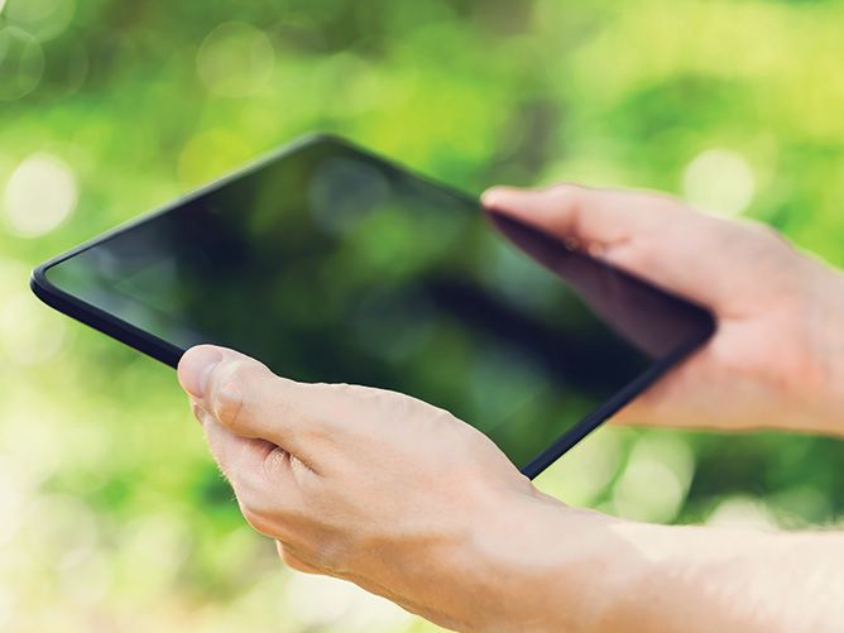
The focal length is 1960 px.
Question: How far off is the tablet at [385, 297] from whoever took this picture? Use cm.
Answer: 76.3 centimetres.

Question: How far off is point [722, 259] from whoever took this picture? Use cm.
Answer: 79.8 centimetres.

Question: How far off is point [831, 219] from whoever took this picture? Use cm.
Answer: 109.0 centimetres.

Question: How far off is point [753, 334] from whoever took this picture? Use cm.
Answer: 79.1 centimetres.

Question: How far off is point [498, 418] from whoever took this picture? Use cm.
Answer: 70.4 centimetres.

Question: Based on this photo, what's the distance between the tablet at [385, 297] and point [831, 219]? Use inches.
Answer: 15.3 inches.

